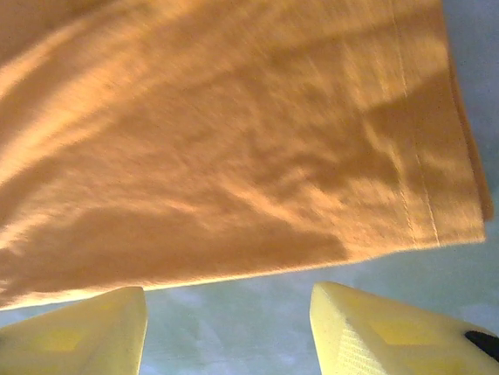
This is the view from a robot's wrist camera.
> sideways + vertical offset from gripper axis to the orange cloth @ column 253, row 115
1.1 cm right, 3.3 cm up.
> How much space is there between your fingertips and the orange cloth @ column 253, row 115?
Approx. 7.4 cm.
